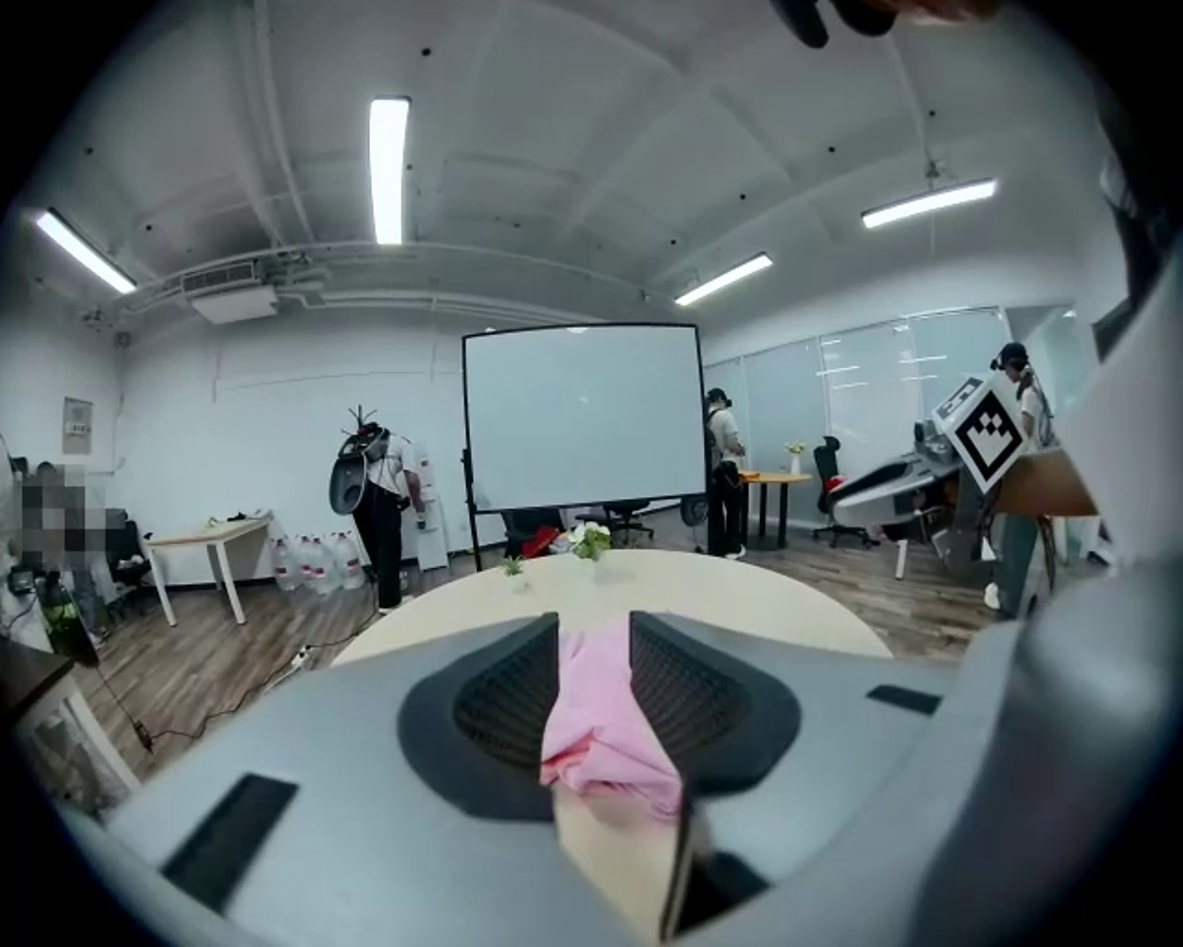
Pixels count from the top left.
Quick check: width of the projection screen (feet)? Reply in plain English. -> It measures about 3.8 ft.
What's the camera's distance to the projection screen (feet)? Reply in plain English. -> The camera is 4.3 ft from the projection screen.
